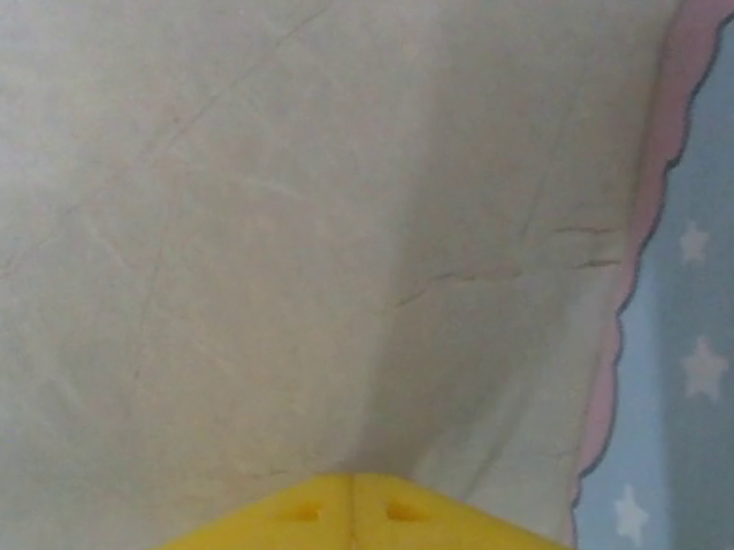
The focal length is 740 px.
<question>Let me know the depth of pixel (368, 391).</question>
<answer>9.3cm</answer>
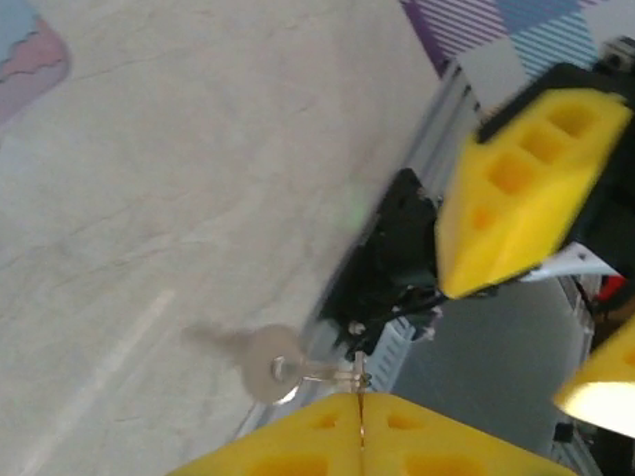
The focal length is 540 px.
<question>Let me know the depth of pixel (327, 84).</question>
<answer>49.8cm</answer>
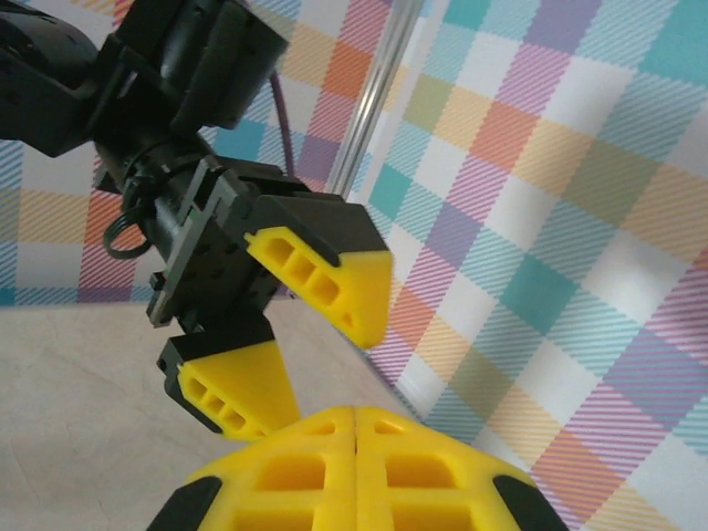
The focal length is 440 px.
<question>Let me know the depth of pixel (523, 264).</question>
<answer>64.5cm</answer>
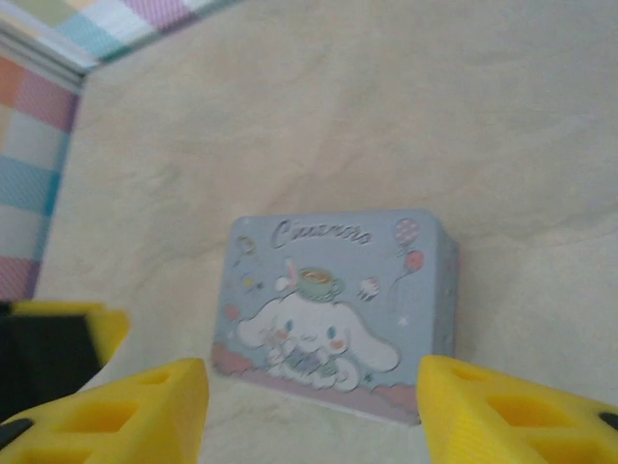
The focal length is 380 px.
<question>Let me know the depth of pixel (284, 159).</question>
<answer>40.9cm</answer>
